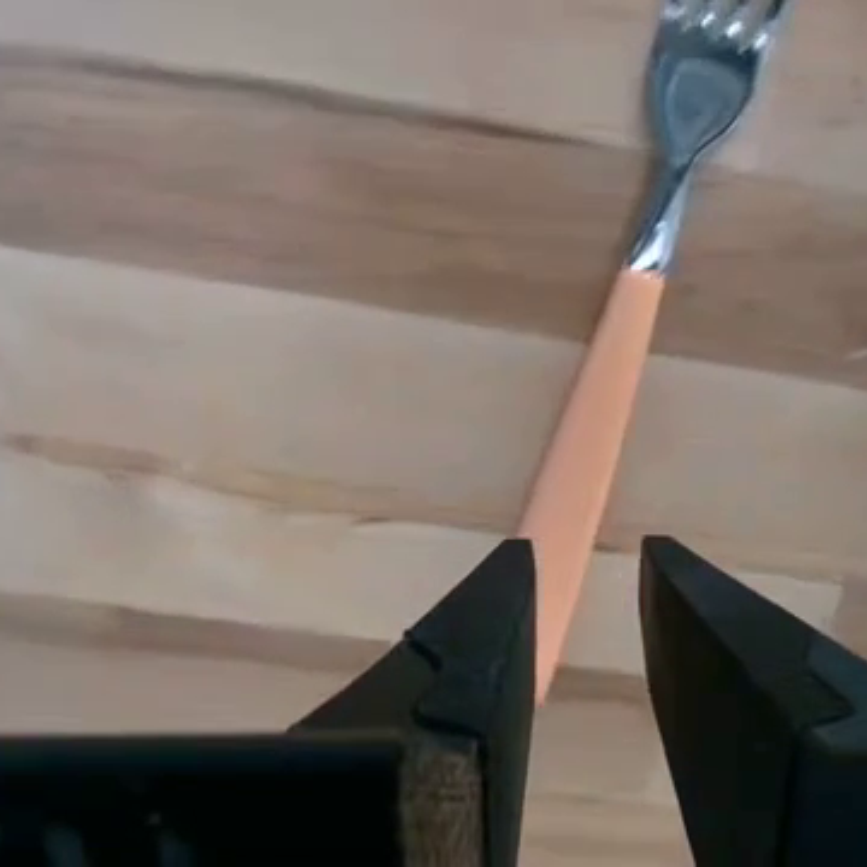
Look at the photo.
Give the lateral move that would center the gripper on the fork at (605, 384).
Right by 0.4 inches
After a 1.9 inches push forward along its pointing axis, is the end effector still shy of the fork at (605, 384)? (yes/no)
Yes
